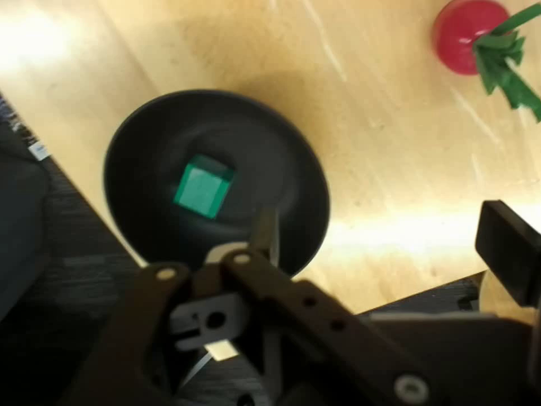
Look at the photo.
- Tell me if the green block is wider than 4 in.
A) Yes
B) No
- B) No
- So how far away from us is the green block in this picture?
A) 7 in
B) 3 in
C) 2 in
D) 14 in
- D) 14 in
